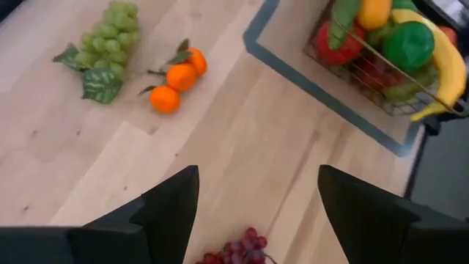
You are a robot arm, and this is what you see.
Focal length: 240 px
how far should the hand go to the side and up or down to be in front of the banana @ column 448, row 61
[1] 318 mm right, then 37 mm up
[2] 318 mm left, then 37 mm up
[3] 318 mm left, then 37 mm down
[4] 318 mm right, then 37 mm down
[1] 318 mm right, then 37 mm up
how far should the hand go to the side and up or down to be in front of the basket @ column 350, row 72
[1] 213 mm left, then 12 mm up
[2] 213 mm right, then 12 mm up
[2] 213 mm right, then 12 mm up
how far should the hand go to the side and up or down to be in front of the green leaf @ column 101, row 81
[1] 189 mm left, then 15 mm up
[2] 189 mm right, then 15 mm up
[1] 189 mm left, then 15 mm up
how far should the hand go to the side and up or down to be in front of the cucumber @ column 344, row 15
[1] 155 mm right, then 104 mm up
[2] 155 mm left, then 104 mm down
[3] 155 mm left, then 104 mm up
[4] 155 mm right, then 104 mm down
[1] 155 mm right, then 104 mm up
